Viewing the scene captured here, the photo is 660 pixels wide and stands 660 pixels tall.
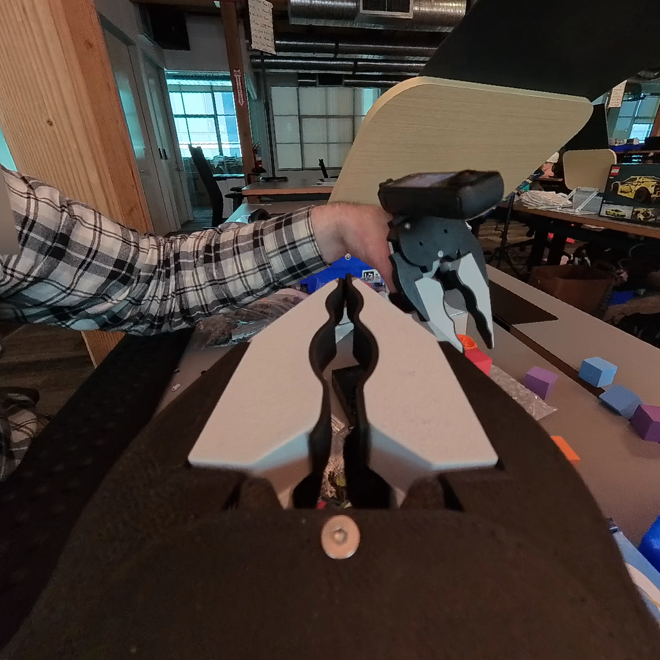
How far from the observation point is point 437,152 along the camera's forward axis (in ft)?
1.217

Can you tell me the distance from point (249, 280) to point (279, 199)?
1.843 metres

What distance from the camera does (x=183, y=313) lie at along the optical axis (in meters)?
0.453

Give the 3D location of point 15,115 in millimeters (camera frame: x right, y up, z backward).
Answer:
(-623, 429, -651)

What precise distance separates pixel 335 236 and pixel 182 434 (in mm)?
324

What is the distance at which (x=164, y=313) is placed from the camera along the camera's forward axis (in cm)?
44.5

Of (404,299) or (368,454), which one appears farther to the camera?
(404,299)

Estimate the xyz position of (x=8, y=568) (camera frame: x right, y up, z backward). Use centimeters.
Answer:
(-20.6, -15.2, -22.9)

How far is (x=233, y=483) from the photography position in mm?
63

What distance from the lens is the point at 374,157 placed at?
34.7cm

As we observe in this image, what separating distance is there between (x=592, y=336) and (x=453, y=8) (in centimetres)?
543.8

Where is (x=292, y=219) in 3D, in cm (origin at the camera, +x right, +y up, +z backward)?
(-4.4, 13.3, -38.2)

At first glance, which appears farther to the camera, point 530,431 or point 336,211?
point 336,211

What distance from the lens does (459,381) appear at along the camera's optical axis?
8.2 centimetres

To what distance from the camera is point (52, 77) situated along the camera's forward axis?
627mm

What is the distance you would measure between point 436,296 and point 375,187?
0.581 ft

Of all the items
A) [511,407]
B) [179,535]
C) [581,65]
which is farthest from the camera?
[581,65]

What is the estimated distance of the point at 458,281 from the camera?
0.317 meters

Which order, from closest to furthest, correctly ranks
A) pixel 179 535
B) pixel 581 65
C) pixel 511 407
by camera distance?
pixel 179 535 < pixel 511 407 < pixel 581 65

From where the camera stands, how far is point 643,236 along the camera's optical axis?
1441 mm

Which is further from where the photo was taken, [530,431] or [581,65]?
[581,65]

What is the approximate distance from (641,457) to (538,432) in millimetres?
349

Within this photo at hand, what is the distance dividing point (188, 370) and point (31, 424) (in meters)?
0.158
